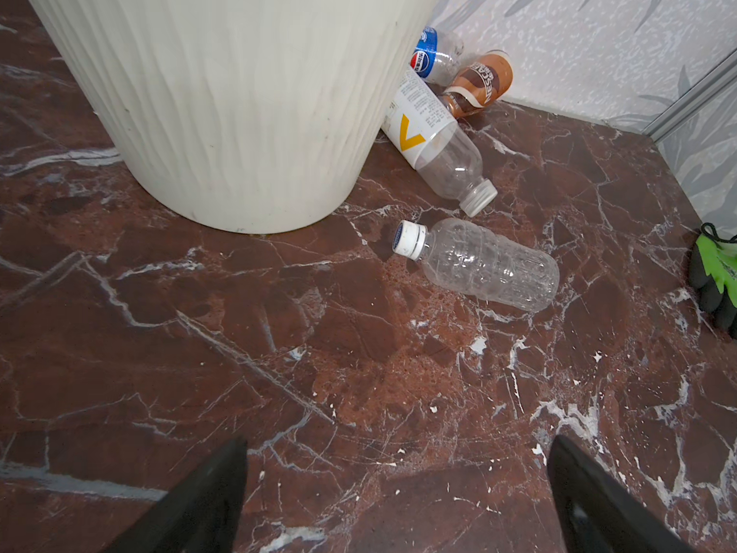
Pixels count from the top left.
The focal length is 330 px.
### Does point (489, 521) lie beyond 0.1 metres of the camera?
yes

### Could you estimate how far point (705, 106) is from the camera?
roughly 0.589 metres

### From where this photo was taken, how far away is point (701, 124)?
roughly 0.597 metres

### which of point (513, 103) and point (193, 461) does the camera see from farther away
point (513, 103)

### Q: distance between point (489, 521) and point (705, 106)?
roughly 0.833 metres

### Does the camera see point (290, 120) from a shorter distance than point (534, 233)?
yes

